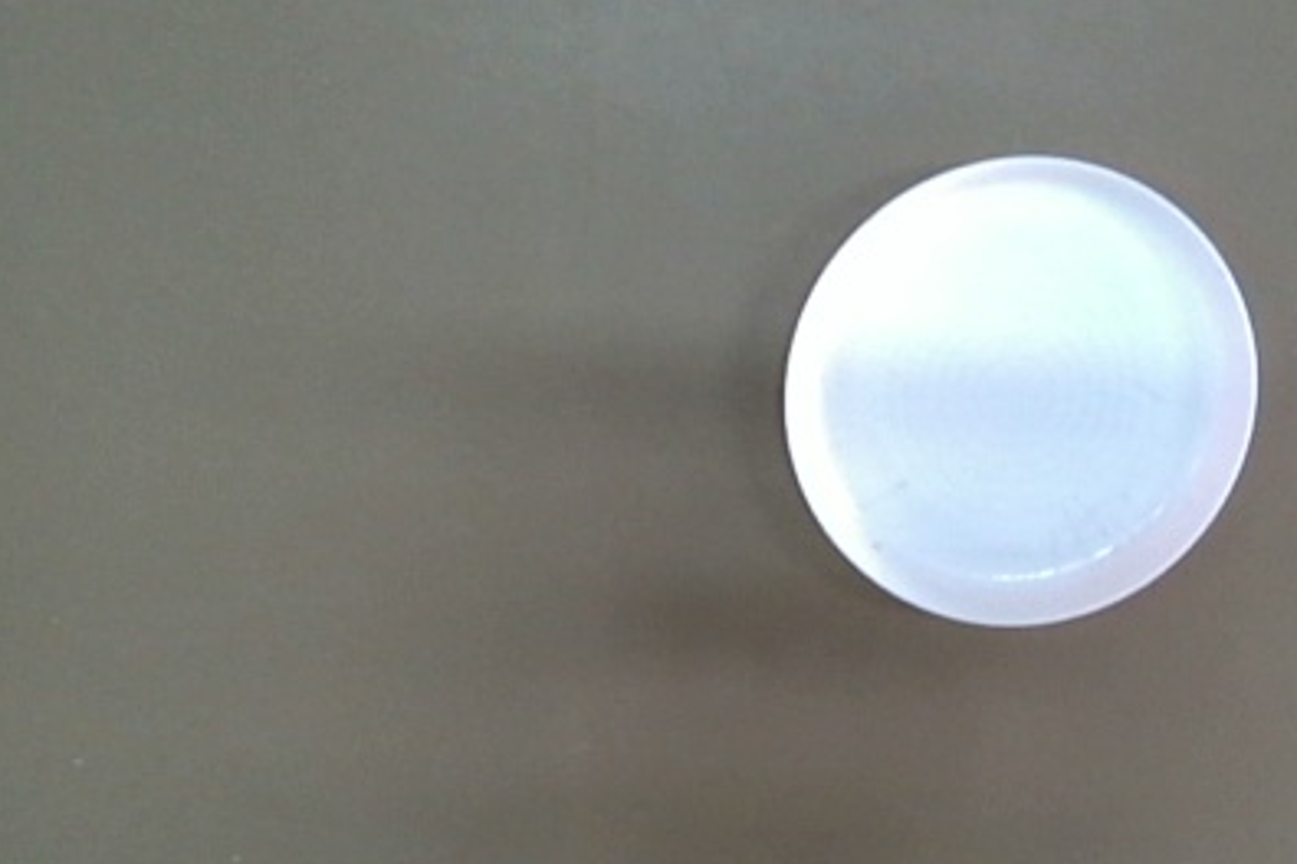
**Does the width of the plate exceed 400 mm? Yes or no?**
no

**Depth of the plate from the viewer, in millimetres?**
Depth: 507 mm.

